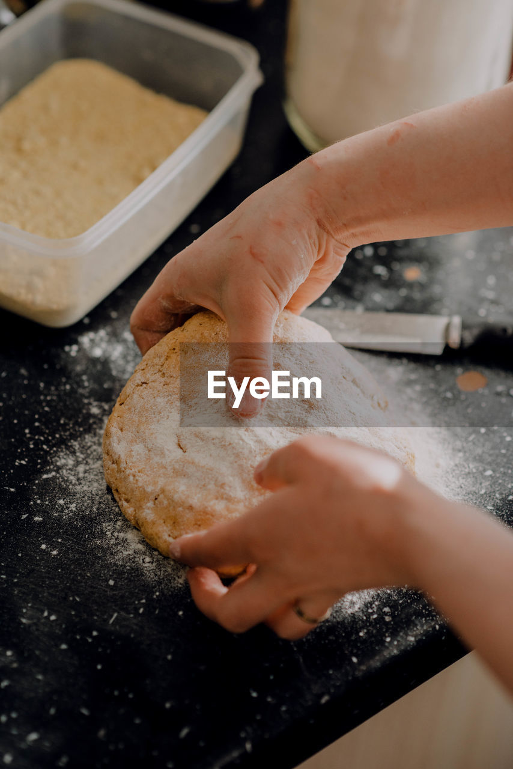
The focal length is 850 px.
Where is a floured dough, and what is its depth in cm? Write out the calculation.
Position in the image: (221, 455)
Edge pixels: (106, 474), (375, 384)
Size in pixels = √((375 - 106)² + (474 - 384)²) = 284 px
True size ≈ 17.5 cm
Depth = focal length × true size / size in pixels = 850 × 17.5 / 284 = 52.4 cm
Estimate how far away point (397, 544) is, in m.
0.401
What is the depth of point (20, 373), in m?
0.619
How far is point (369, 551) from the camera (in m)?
0.407
